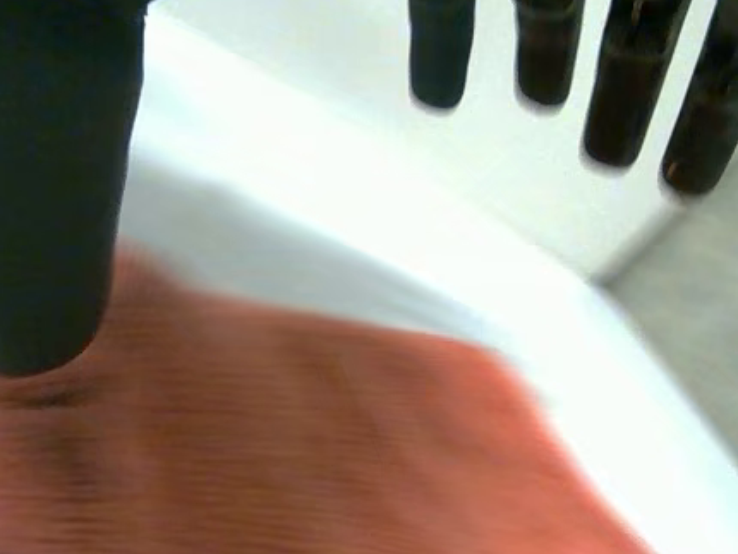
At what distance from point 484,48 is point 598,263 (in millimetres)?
310

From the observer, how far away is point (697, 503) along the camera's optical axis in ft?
1.525

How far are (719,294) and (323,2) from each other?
0.528m

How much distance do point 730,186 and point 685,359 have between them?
21.9cm

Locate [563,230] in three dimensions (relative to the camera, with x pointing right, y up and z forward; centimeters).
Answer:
(22.3, 5.3, 76.4)

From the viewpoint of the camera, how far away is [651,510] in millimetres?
408

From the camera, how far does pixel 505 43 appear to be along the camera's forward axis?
0.637 meters

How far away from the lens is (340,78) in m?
0.617

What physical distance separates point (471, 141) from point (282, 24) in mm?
213

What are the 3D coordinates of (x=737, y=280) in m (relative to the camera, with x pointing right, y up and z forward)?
(0.415, -0.003, 0.733)

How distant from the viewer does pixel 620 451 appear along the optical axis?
0.448 metres

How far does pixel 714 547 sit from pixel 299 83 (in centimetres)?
49.3

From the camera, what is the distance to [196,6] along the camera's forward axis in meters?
0.559

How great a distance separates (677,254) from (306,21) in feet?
1.709

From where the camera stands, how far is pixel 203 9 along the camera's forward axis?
0.562m

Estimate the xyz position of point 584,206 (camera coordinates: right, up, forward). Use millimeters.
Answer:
(243, 79, 752)

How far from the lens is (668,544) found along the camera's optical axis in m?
0.388

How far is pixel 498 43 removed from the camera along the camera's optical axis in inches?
25.11
